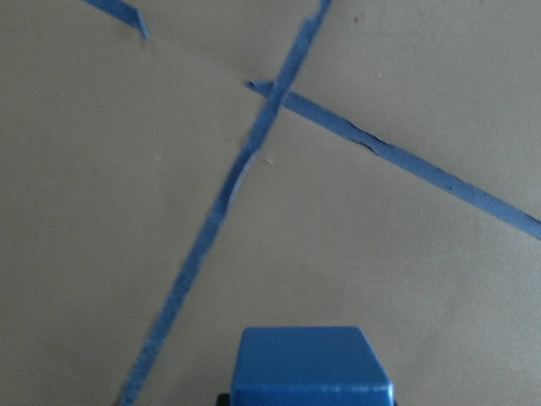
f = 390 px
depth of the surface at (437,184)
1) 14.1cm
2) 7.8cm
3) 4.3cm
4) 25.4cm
4)
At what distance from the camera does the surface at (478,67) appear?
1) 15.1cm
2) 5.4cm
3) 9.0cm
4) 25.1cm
4)
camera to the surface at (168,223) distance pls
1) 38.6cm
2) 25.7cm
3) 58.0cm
2)
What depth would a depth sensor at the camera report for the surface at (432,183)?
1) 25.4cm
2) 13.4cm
1)
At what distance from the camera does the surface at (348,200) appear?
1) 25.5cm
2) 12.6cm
1)
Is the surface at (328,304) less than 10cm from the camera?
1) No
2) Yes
1)
